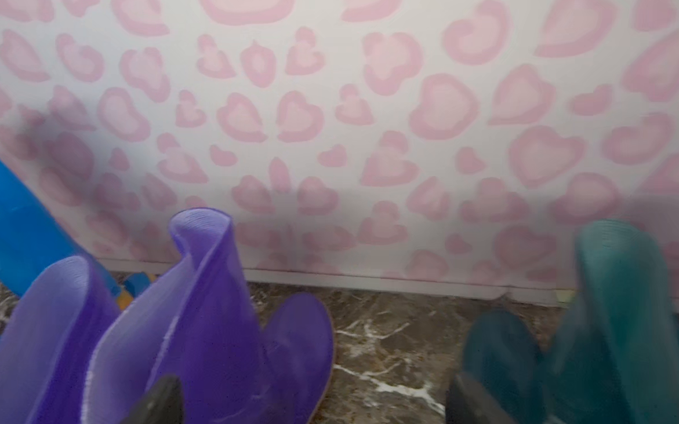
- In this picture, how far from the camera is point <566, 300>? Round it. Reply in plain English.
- The camera sees point <566, 300> at a depth of 54 cm.
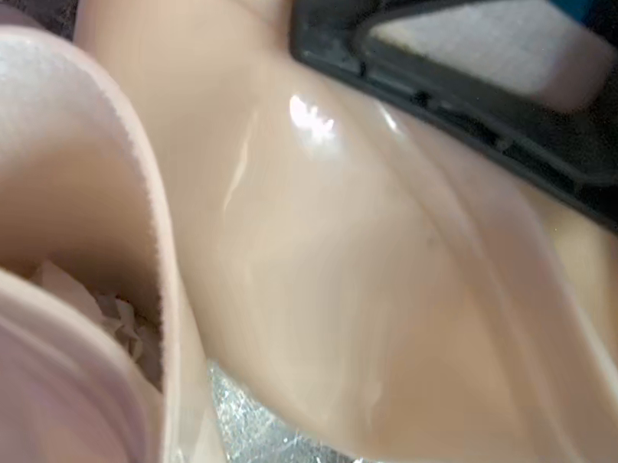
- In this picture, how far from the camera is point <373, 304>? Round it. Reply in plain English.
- The camera sees point <373, 304> at a depth of 14 cm.
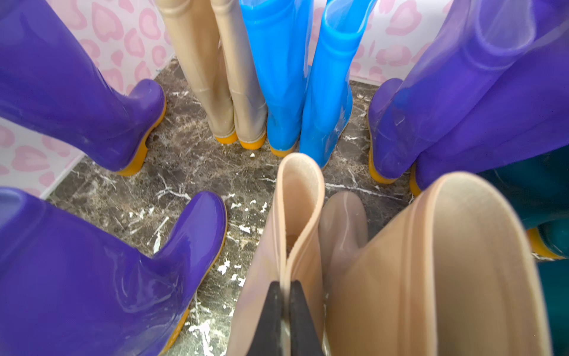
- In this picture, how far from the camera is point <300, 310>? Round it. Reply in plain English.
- The camera sees point <300, 310> at a depth of 7 cm.
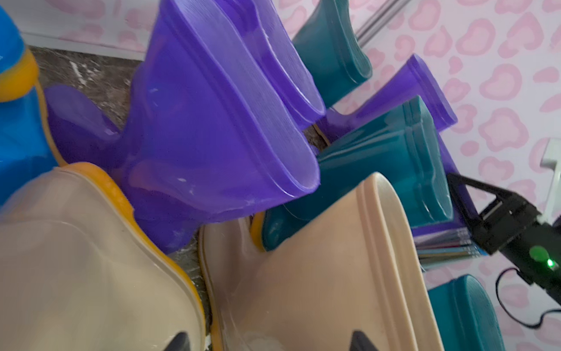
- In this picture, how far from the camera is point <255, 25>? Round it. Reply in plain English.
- The camera sees point <255, 25> at a depth of 26 cm.
